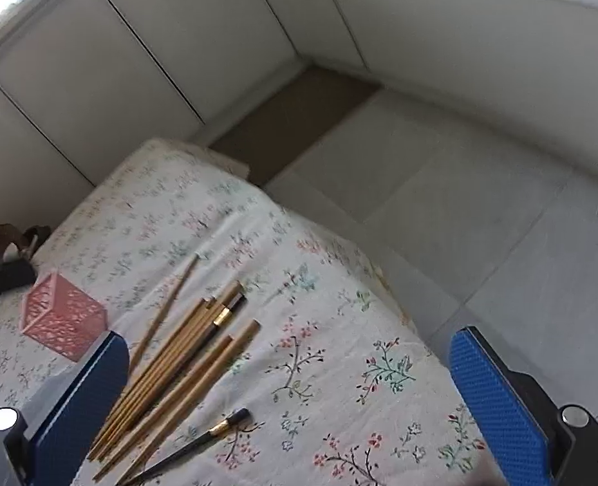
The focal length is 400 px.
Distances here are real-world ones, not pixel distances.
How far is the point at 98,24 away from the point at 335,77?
0.75 m

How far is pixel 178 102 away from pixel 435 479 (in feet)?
3.90

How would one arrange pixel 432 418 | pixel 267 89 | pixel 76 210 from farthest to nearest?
1. pixel 267 89
2. pixel 76 210
3. pixel 432 418

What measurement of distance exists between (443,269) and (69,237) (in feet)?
2.33

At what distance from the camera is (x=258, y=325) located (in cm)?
37.5

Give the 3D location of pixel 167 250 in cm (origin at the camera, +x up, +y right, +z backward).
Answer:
(-1.1, -18.1, -52.4)

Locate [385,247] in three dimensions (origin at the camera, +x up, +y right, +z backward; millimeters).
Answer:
(-9, 166, -750)

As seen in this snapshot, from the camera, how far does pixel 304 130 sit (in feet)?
3.62

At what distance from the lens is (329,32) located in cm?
98.1

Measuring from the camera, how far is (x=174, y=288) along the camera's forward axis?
1.527 ft

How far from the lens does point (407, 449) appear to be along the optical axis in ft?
0.80

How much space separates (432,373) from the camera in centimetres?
26.8

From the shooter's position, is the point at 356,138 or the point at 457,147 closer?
the point at 457,147

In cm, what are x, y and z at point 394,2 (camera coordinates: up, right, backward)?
(47.5, 19.5, -67.1)

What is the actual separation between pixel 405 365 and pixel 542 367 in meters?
0.36

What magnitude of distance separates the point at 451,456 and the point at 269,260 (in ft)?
0.87

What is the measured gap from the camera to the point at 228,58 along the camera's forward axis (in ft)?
3.76

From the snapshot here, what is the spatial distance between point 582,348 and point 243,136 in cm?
109.2

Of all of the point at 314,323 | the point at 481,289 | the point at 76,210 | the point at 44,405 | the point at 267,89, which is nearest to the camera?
the point at 44,405

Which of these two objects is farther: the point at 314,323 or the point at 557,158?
the point at 557,158

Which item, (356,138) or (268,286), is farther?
(356,138)

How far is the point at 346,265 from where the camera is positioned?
38.7 centimetres

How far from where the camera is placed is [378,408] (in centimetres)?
27.2
